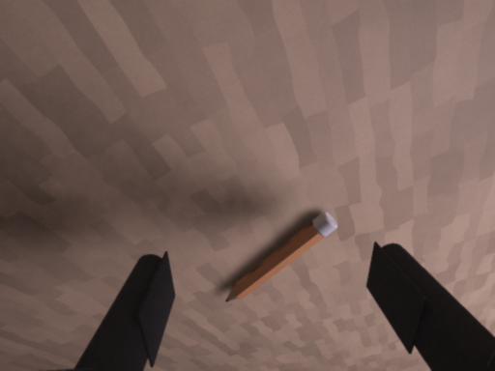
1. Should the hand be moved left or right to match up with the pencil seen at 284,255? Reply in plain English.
Relative to the gripper, the pencil seen at 284,255 is on the right.
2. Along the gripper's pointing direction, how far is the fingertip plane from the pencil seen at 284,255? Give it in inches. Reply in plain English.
The approach-axis offset between the TCP and the pencil seen at 284,255 is 1.3 inches.
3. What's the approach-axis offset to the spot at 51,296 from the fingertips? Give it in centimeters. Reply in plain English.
Along where the gripper points, the separation between its tips and the spot at 51,296 is 3.7 centimeters.
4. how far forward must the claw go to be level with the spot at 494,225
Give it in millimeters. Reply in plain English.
Ignoring sideways offset, the spot at 494,225 is ahead of the fingertips along the tool axis by 56 millimeters.
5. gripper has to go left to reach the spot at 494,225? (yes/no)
no
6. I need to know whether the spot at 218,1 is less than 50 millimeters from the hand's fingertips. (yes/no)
no
